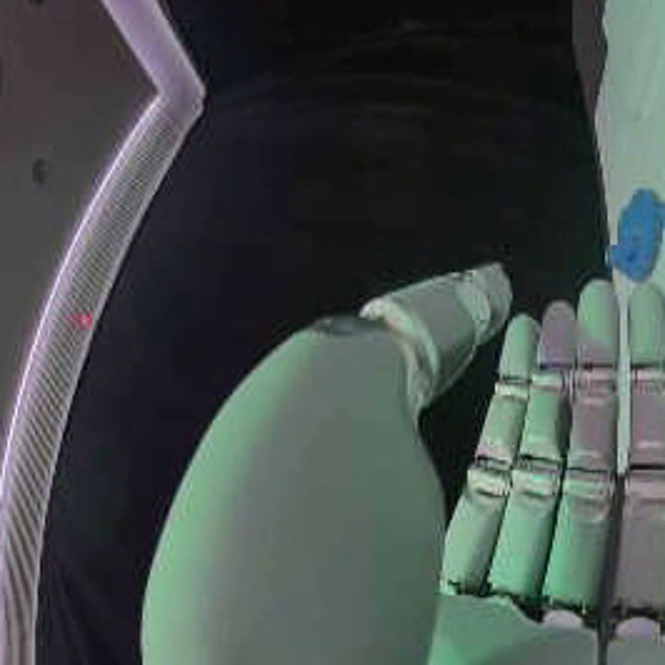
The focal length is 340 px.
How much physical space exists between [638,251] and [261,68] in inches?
72.52

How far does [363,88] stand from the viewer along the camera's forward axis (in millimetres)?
1187

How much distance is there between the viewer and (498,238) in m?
0.756

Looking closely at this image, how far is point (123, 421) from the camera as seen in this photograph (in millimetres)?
1120

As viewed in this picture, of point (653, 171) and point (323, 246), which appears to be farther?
point (323, 246)

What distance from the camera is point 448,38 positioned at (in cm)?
113.3

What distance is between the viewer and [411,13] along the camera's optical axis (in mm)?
1118

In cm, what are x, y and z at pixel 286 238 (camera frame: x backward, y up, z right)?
(-104.2, 23.0, -14.5)

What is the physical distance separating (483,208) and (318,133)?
66.3cm

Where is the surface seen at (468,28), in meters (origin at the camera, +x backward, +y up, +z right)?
(-1.078, 0.979, 0.462)

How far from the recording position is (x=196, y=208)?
1.350 metres

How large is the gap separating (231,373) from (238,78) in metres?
1.405

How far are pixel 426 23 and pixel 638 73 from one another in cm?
126.1

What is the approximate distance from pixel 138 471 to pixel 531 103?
1.568m

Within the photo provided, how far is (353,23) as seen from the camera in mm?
1256

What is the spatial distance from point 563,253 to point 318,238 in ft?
2.163

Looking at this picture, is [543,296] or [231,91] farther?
[231,91]

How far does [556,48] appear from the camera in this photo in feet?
3.025

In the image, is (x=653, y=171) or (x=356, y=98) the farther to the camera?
(x=356, y=98)

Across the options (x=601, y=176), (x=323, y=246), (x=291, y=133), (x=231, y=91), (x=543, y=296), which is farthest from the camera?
(x=231, y=91)

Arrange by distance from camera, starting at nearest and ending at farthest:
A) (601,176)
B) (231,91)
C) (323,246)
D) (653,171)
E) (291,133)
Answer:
(653,171) → (601,176) → (323,246) → (291,133) → (231,91)

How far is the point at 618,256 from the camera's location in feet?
0.721

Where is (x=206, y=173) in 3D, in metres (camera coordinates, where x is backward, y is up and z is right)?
(-1.425, 0.557, -0.566)
